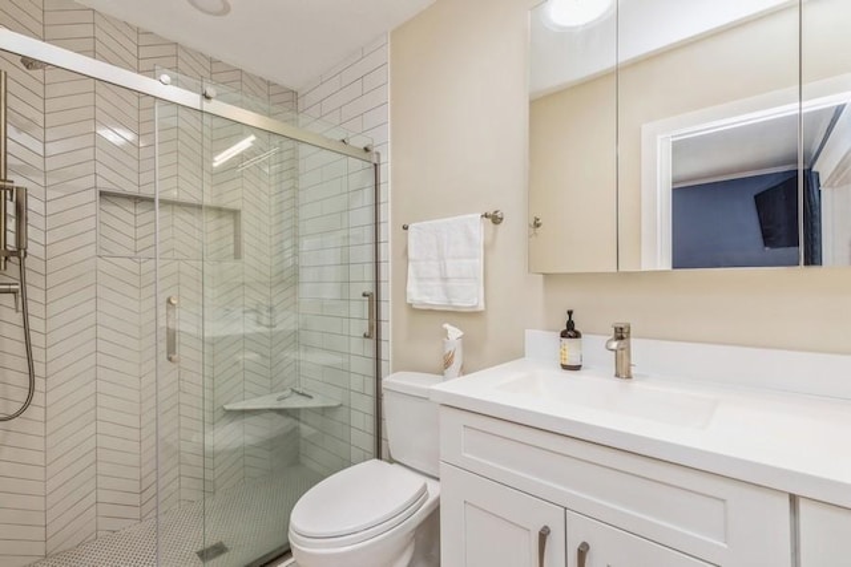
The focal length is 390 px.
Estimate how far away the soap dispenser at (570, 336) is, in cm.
126.8
